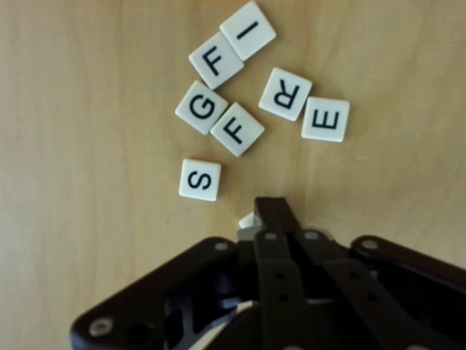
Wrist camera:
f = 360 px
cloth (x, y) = Not in view
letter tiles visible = True
